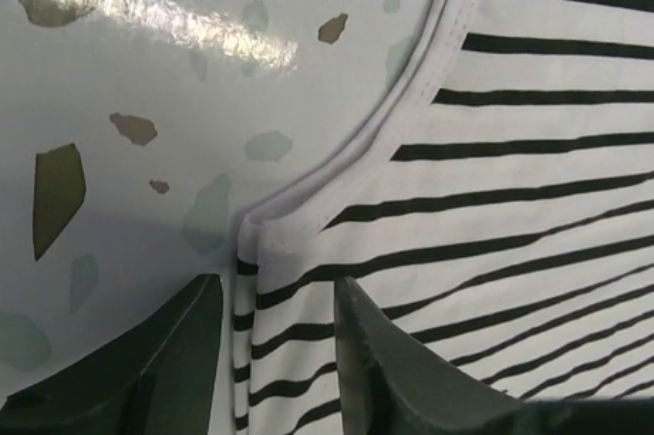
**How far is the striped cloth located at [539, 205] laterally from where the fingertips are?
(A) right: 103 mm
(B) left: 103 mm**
A

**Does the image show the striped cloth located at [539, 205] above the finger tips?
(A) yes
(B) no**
A

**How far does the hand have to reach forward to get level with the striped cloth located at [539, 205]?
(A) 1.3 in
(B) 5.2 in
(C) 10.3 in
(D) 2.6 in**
D

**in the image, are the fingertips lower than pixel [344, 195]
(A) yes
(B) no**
A

